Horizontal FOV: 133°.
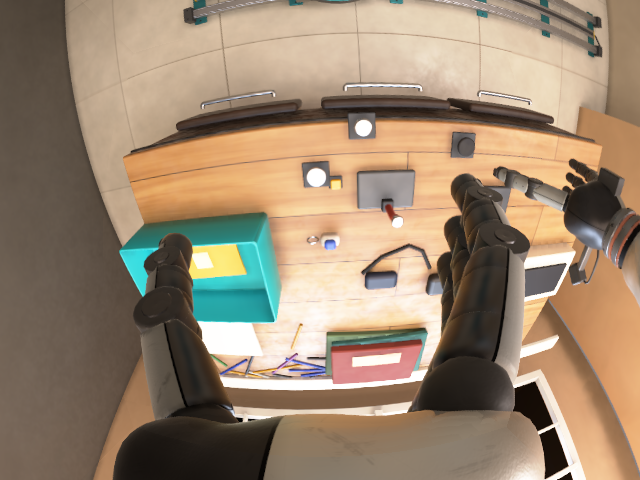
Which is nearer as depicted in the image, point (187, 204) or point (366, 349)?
point (187, 204)

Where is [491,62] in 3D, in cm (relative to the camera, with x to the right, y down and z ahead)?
(83.7, -86.6, 96.8)

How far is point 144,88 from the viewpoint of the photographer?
104.4cm

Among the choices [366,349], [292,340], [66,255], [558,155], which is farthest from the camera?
[66,255]

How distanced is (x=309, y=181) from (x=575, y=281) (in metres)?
0.50

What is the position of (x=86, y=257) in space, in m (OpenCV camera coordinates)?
(-1.370, 0.103, 1.212)

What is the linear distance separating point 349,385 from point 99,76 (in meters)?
1.98

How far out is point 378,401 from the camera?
131.2 cm

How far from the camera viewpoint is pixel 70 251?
108.4 cm

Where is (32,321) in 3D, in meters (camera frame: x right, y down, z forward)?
(-1.372, 0.389, 0.758)

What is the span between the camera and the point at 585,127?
1.00 meters

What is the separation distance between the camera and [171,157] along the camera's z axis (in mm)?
552

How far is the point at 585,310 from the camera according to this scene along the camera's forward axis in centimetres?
111.2

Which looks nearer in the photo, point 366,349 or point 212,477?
point 212,477

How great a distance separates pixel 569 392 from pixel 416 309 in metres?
1.48

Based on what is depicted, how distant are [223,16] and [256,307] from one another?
1216 millimetres

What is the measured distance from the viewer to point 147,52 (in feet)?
3.10

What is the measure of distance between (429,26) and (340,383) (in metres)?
1.55

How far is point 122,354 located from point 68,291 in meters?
0.61

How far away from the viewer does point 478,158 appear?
54.9 centimetres

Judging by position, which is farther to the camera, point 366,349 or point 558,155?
point 366,349

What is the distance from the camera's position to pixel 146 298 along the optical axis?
88 mm

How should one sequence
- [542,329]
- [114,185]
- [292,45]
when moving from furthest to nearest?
[542,329]
[114,185]
[292,45]
